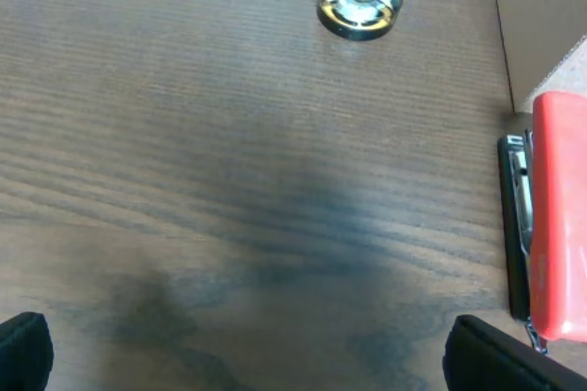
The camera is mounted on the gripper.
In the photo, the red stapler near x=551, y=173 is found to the right of the gripper.
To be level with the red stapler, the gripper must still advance 7.9 centimeters.
